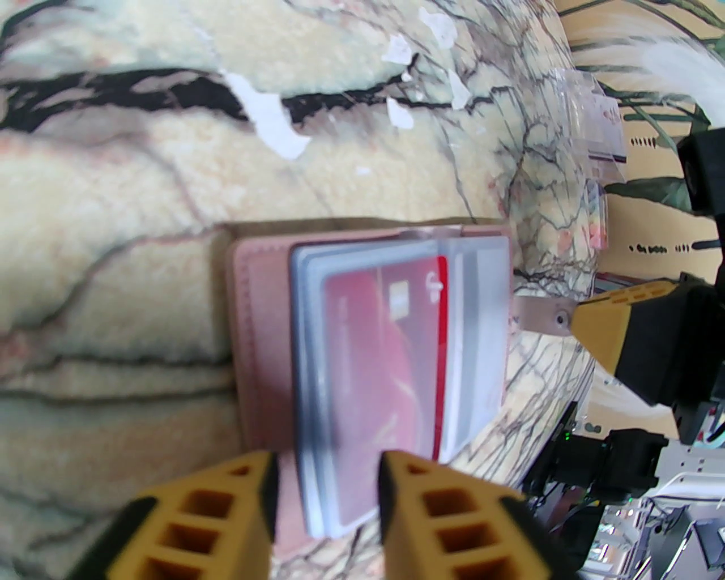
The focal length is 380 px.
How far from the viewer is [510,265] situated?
174 mm

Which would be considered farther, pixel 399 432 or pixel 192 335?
pixel 399 432

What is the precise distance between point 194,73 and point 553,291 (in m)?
0.300

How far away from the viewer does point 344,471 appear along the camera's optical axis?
10.5cm

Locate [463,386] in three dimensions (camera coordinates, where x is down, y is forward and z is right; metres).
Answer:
(0.045, 0.146, 0.056)

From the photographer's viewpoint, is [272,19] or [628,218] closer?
[272,19]

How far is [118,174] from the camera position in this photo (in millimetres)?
68

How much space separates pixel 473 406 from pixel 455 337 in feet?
0.141

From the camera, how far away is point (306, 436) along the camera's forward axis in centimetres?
9.7

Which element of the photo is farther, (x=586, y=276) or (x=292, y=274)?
(x=586, y=276)

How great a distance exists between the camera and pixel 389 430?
0.116 metres

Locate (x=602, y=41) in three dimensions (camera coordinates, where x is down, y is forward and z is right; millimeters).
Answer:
(-441, 433, 513)

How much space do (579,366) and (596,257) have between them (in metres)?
0.175

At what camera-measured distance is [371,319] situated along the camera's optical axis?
0.349ft

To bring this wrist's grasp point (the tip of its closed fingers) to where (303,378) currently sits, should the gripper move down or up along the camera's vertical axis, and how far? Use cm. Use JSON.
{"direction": "up", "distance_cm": 2.0}

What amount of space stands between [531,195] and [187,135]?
0.229 metres

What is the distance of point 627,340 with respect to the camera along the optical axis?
129mm

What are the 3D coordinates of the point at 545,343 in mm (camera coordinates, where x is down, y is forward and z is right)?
(53, 268, 177)

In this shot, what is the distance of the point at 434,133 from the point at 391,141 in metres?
0.030

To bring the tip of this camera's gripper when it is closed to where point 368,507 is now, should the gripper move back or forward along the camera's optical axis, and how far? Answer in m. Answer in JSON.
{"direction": "forward", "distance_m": 0.023}

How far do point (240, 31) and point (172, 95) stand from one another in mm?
29

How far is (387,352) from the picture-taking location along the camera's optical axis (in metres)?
0.112

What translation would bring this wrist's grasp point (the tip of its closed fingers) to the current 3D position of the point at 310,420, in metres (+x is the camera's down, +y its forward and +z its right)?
(-0.007, 0.006, 0.000)

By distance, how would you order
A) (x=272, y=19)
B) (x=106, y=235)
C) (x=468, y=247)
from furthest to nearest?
1. (x=468, y=247)
2. (x=272, y=19)
3. (x=106, y=235)

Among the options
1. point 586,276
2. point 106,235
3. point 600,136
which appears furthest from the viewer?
point 586,276

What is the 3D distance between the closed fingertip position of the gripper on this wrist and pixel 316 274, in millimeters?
47

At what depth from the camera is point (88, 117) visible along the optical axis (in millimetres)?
62
